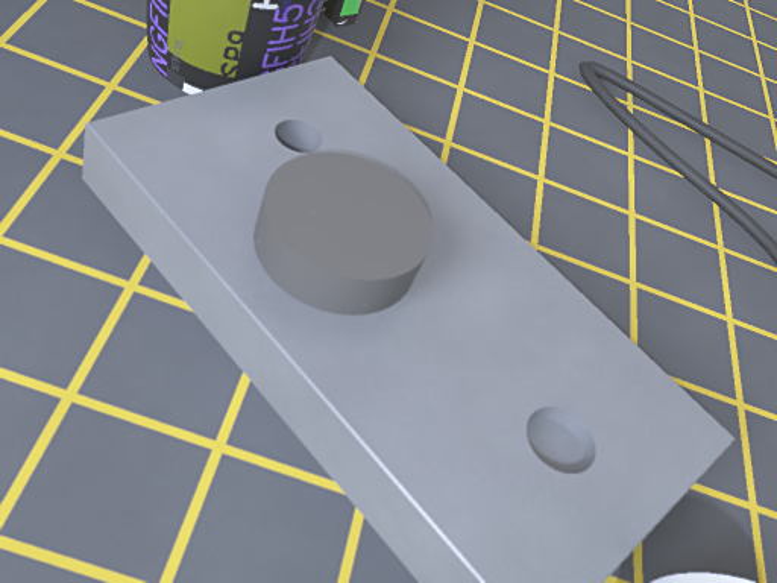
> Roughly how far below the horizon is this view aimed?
Approx. 46 degrees.
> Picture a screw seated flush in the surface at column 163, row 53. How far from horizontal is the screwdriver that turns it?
Approx. 7 degrees.
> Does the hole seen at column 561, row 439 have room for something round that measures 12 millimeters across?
Yes.
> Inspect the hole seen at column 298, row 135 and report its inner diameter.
Approx. 16 millimeters.
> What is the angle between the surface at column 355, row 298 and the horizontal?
Approx. 90 degrees.
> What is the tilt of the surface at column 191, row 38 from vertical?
Approx. 4 degrees.
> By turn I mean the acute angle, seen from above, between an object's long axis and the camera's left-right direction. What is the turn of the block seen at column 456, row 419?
Approx. 47 degrees.
